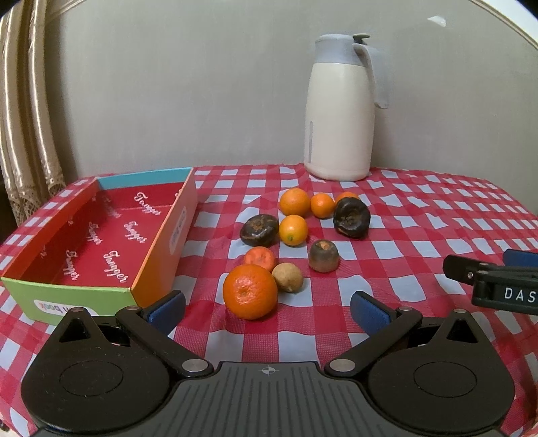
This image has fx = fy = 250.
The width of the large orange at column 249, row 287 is 4 centimetres.
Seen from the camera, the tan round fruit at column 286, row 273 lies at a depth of 20 centimetres.
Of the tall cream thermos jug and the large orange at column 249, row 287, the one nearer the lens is the large orange.
